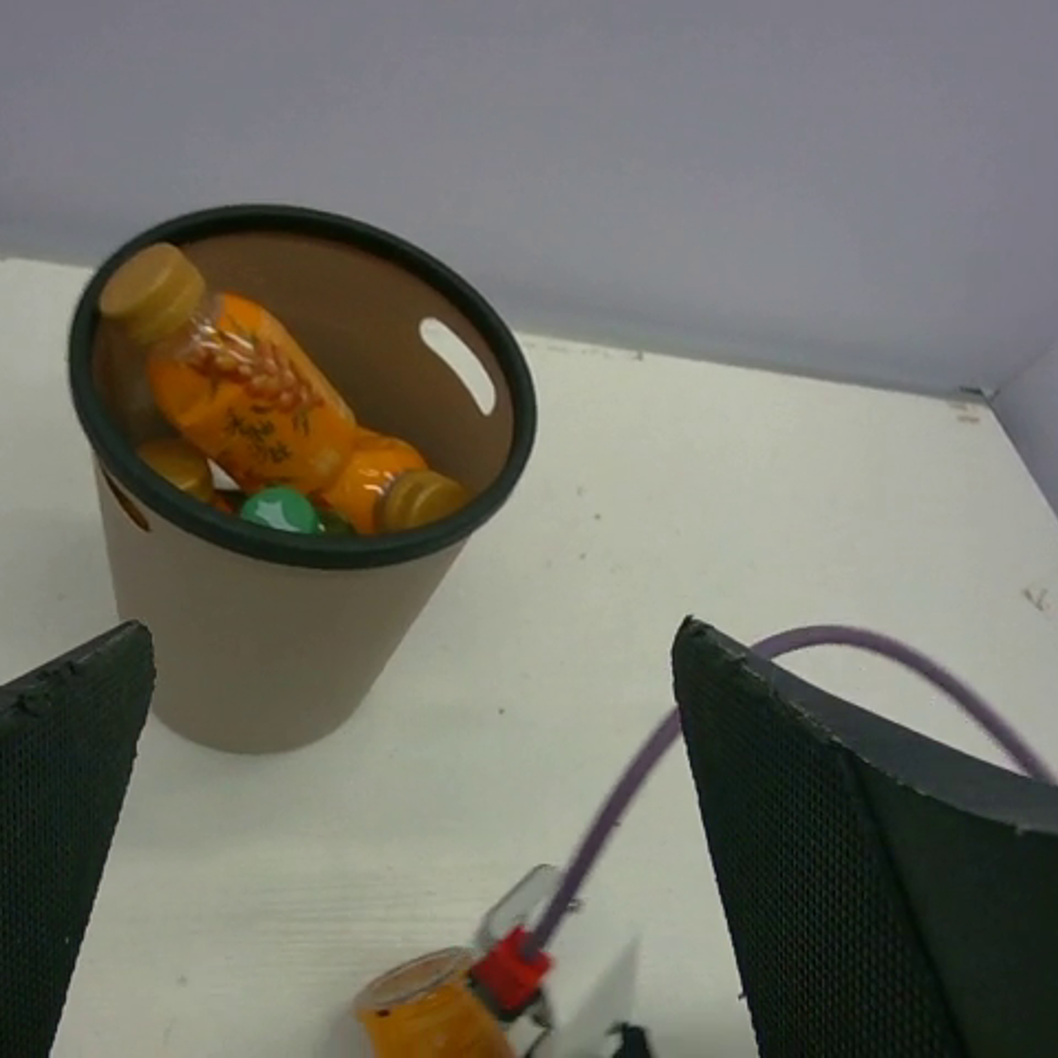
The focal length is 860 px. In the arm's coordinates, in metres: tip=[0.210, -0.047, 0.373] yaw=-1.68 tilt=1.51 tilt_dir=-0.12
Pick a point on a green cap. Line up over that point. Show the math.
Green cap: at (283, 508)
Where the gripper would land: (232, 1022)
Gap right in the picture ≈ -0.021 m (as if seen from straight overhead; perspective puts the point's pixel right of the landing spot)
Gap up in the picture ≈ 0.135 m
Picture right, in the arm's axes = (cos(yaw), sin(yaw)) = (cos(-1.68), sin(-1.68)) = (-0.109, -0.994)
Picture up, in the arm's axes = (-sin(yaw), cos(yaw)) = (0.994, -0.109)
Move = gap right * picture right + gap up * picture up = -0.021 * (-0.109, -0.994) + 0.135 * (0.994, -0.109) = (0.136, 0.006) m
Target = tip + move = (0.210, -0.047) + (0.136, 0.006) = (0.346, -0.041) m
Distance to move = sqrt(0.136^2 + 0.006^2) = 0.136 m
Lined up before the move (within 0.02 m)? 0.136 >= 0.02, so no
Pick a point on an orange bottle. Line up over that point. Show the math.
Orange bottle: at (239, 386)
Where the gripper would land: (232, 1022)
Gap right in the picture ≈ -0.046 m
Gap up in the picture ≈ 0.195 m
Picture right, in the arm's axes = (cos(yaw), sin(yaw)) = (cos(-1.68), sin(-1.68)) = (-0.109, -0.994)
Picture up, in the arm's axes = (-sin(yaw), cos(yaw)) = (0.994, -0.109)
Move = gap right * picture right + gap up * picture up = -0.046 * (-0.109, -0.994) + 0.195 * (0.994, -0.109) = (0.199, 0.024) m
Target = tip + move = (0.210, -0.047) + (0.199, 0.024) = (0.409, -0.023) m
Distance to move = sqrt(0.199^2 + 0.024^2) = 0.200 m
Lined up before the move (within 0.02 m)? 0.200 >= 0.02, so no
